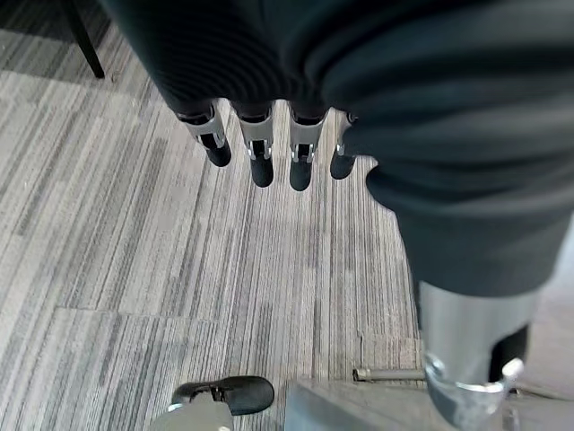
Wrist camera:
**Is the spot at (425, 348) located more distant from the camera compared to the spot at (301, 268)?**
no

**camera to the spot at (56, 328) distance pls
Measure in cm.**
52.9

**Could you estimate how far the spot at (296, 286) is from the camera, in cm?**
66.6

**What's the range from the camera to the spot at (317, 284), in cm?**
68.2

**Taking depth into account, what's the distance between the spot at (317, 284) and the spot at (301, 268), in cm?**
5.4

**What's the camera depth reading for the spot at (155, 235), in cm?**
62.7

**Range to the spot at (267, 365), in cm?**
59.3

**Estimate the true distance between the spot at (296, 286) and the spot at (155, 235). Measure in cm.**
34.1

